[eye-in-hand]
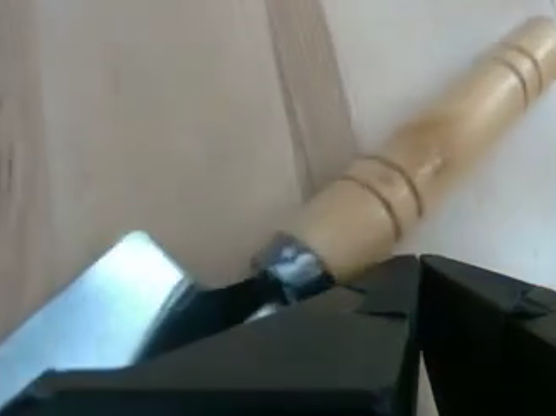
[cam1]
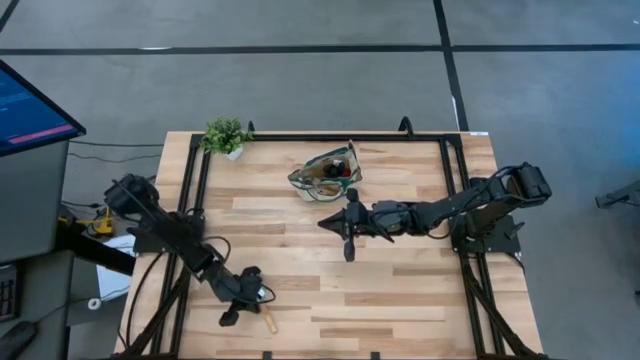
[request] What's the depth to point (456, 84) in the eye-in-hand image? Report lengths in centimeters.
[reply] 12.3 centimetres.
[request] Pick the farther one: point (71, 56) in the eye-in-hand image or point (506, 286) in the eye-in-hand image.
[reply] Point (71, 56) in the eye-in-hand image.
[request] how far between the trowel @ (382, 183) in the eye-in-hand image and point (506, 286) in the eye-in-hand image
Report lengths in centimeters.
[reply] 3.6 centimetres.
